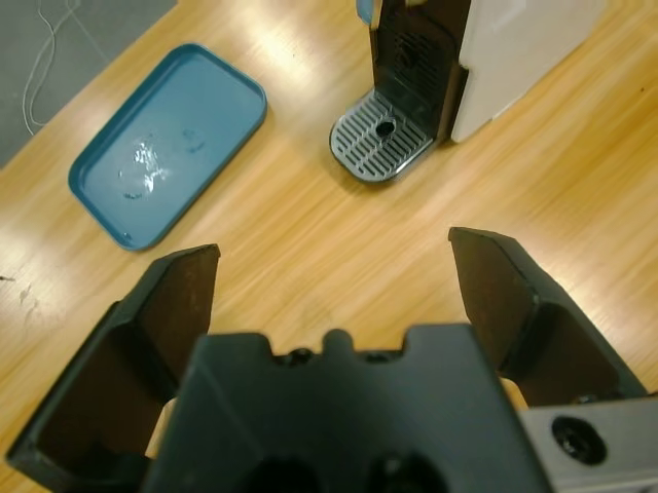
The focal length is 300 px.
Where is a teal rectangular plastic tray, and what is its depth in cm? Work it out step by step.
Pixel: (166, 139)
Endpoints: (99, 221), (233, 67)
Apparent size = √((233 − 99)² + (221 − 67)²) = 204 px
Physical size ≈ 23.9 cm
Depth = focal length × physical size / apparent size = 300 × 23.9 / 204 = 35.1 cm
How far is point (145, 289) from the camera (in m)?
0.080
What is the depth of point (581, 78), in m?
0.288
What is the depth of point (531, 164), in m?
0.283
